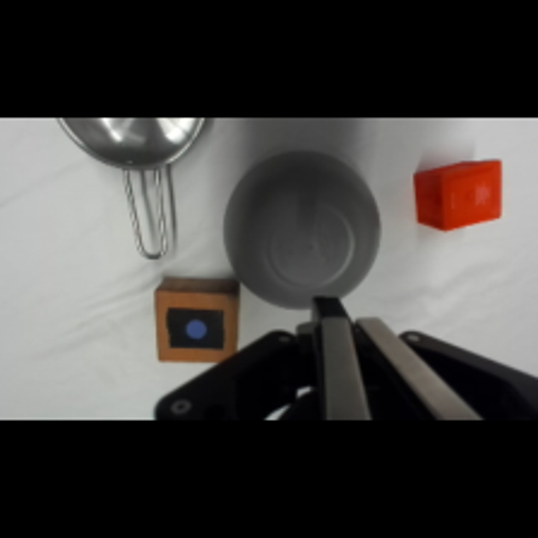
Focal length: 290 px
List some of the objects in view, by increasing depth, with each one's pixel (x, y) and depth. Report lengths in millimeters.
- gray bowl: [301, 226]; 276 mm
- metal strainer: [126, 145]; 287 mm
- red block: [459, 195]; 288 mm
- orange wooden block: [195, 318]; 325 mm

